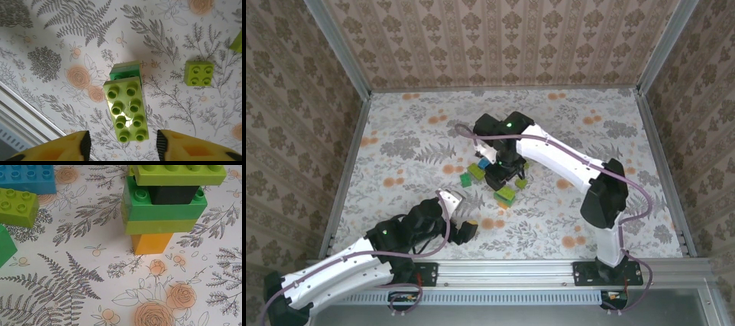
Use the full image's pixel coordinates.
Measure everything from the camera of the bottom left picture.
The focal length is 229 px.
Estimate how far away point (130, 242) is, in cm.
25.0
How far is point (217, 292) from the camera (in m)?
0.238
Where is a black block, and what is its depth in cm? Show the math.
Location: (167, 192)
Endpoints: (149, 195), (194, 195)
Apparent size = 194 − 149 = 45 px
True size ≈ 3.4 cm
Depth = focal length × true size ÷ apparent size = 229 × 3.4 ÷ 45 = 17.3 cm
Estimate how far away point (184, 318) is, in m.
0.221
